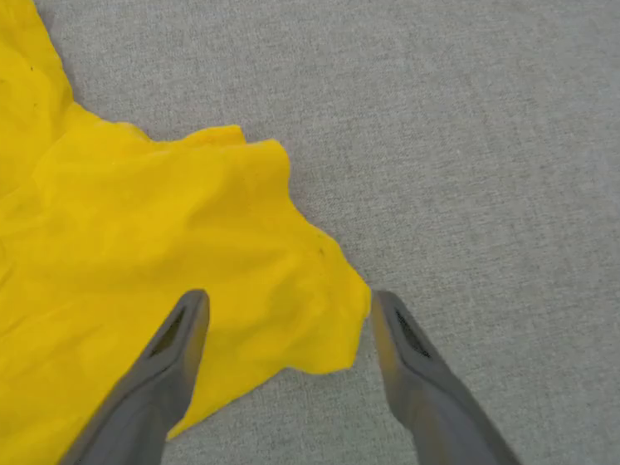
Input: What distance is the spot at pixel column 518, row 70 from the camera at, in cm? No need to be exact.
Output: 19 centimetres
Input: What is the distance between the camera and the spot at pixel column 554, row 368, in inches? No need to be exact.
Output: 6 inches
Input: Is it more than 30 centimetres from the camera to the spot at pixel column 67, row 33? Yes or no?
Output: no
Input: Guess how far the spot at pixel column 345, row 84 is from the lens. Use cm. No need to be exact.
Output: 18 centimetres
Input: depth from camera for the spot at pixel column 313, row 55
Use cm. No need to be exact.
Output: 19 centimetres
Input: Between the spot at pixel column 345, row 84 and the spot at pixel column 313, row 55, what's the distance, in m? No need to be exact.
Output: 0.02 metres
